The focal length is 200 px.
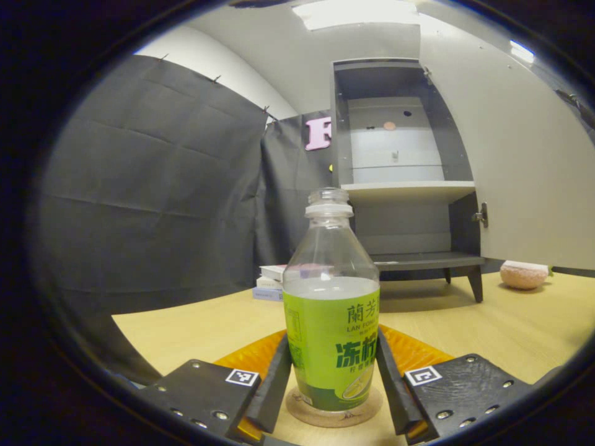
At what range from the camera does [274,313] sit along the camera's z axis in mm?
163

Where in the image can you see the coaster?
[333,415]

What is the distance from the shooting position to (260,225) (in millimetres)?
416

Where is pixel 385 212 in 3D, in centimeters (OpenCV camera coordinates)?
(11.1, -1.6, 23.3)

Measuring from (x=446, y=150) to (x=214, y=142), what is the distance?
0.410m

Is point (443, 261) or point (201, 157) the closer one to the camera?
point (443, 261)

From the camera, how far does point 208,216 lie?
0.345 metres

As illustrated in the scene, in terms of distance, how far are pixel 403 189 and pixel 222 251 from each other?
0.327m

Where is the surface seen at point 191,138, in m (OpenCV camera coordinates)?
(-0.212, -0.182, 0.313)

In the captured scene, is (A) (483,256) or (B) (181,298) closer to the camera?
(A) (483,256)

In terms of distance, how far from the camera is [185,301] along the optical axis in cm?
27.9

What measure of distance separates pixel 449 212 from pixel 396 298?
0.141 m

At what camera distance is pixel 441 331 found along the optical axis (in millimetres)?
85

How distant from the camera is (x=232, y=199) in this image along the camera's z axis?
1.282 feet

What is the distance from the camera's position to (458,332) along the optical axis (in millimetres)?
75

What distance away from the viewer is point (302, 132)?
1.529 feet

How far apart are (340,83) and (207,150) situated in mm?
279

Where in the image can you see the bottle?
[331, 310]

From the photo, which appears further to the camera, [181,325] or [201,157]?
[201,157]
